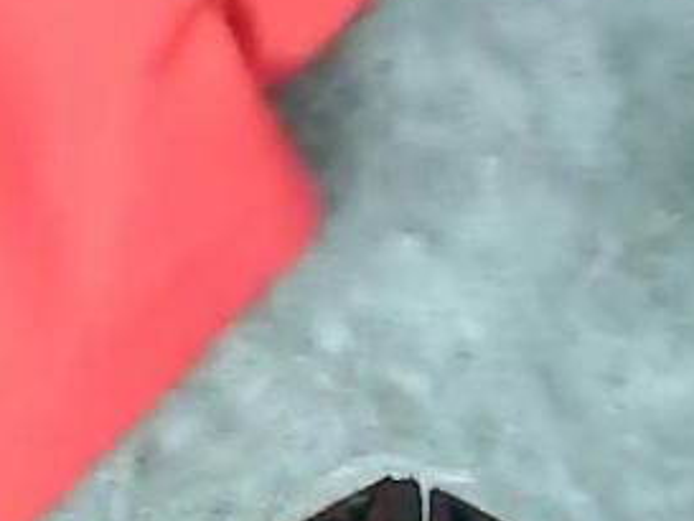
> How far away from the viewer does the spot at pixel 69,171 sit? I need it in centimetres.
16.7
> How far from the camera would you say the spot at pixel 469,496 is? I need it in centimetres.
18.3
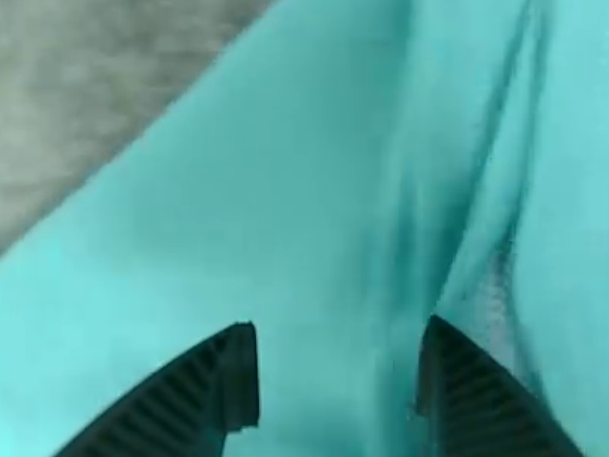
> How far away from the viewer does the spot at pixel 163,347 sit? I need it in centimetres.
15.8
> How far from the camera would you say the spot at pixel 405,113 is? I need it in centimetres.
13.3
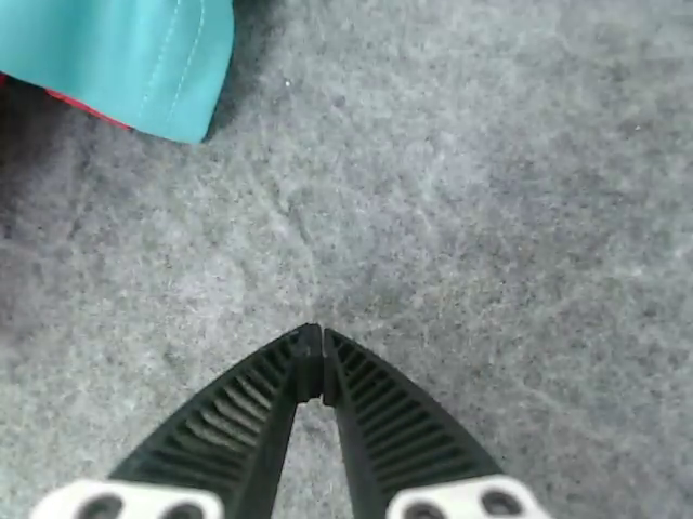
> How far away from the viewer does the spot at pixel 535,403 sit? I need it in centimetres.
14.9
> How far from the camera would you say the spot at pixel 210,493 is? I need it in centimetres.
7.4
